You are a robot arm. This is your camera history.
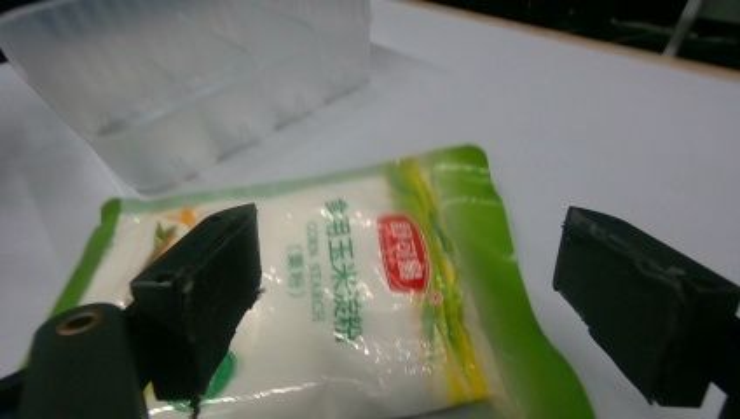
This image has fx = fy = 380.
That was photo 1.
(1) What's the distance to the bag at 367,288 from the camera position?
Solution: Roughly 159 mm.
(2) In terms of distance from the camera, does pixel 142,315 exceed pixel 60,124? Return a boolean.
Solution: False
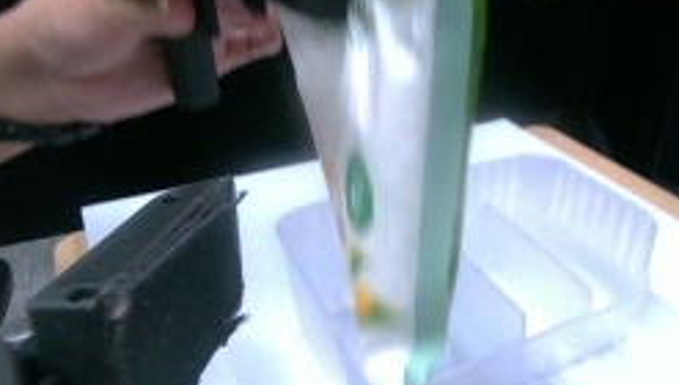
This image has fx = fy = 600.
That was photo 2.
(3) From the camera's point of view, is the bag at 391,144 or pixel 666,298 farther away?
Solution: Pixel 666,298.
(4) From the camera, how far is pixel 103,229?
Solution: Roughly 581 mm.
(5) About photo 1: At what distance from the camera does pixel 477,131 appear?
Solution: Roughly 275 mm.
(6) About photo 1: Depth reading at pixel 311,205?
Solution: Roughly 188 mm.
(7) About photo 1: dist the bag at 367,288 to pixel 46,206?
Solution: Roughly 241 mm.
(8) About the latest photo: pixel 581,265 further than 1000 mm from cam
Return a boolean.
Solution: False
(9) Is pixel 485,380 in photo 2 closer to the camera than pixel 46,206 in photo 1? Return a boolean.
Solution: False
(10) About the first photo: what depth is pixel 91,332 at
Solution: Roughly 57 mm.
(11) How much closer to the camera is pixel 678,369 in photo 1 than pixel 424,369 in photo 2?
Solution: 121 mm.
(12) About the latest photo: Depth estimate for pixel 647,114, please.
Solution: Roughly 1537 mm.
